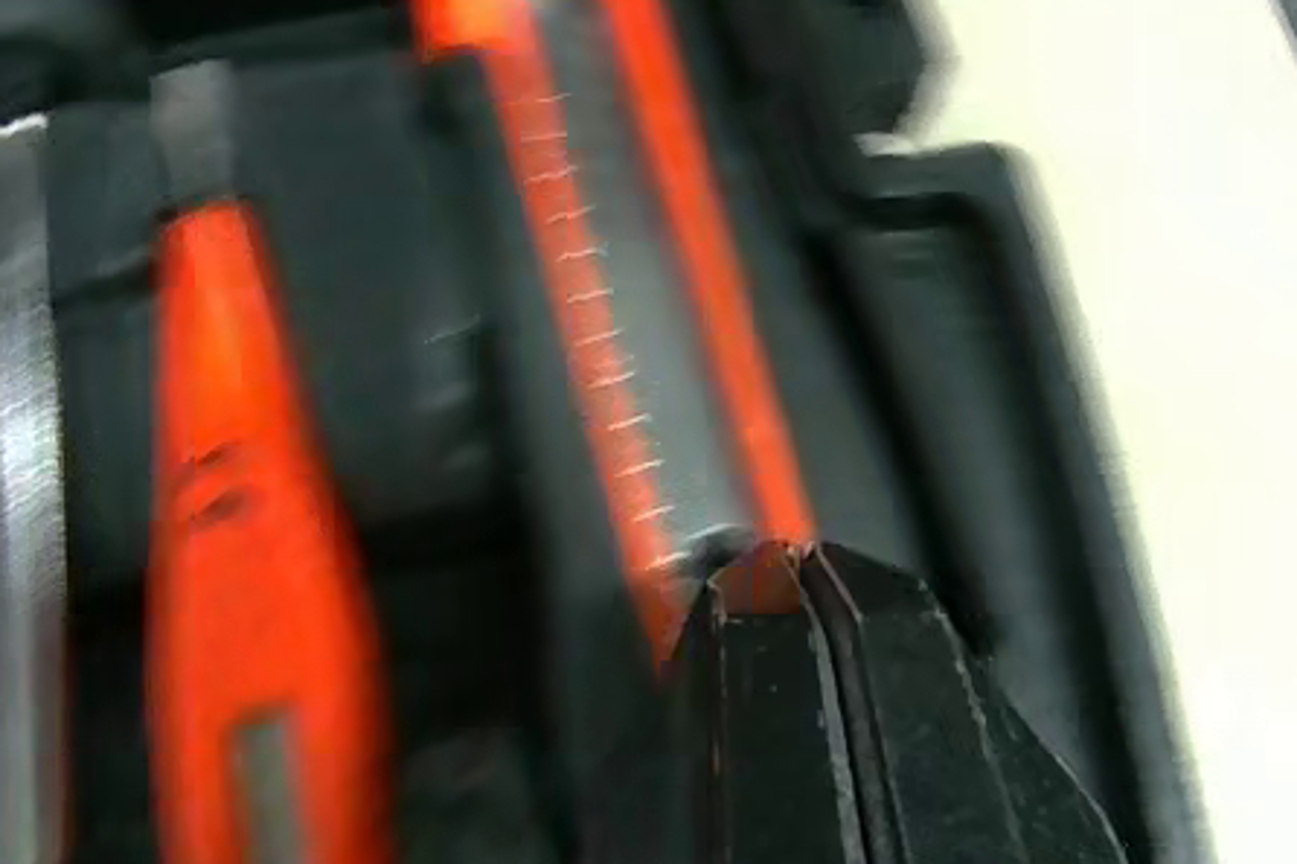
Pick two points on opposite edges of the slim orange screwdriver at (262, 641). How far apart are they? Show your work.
True size ≈ 2.0 cm
Edges: (151, 651), (374, 631)
Size in the image = √((374 - 151)² + (651 - 631)²) = 224 px
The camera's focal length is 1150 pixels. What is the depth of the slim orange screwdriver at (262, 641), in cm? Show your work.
Depth = focal length · true size / size in the image = 1150 · 2.0 / 224 = 10.3 cm
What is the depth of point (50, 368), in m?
0.110
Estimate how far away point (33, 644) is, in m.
0.105
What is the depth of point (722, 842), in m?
0.061
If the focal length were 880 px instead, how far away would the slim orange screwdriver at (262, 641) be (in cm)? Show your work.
Depth = focal length · true size / size in the image = 880 · 2.0 / 224 = 7.9 cm
